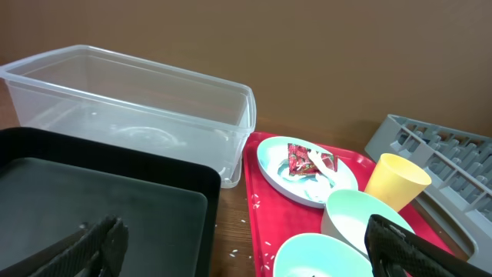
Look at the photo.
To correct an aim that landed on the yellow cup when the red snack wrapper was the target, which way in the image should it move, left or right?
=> left
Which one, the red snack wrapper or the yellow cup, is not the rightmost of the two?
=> the red snack wrapper
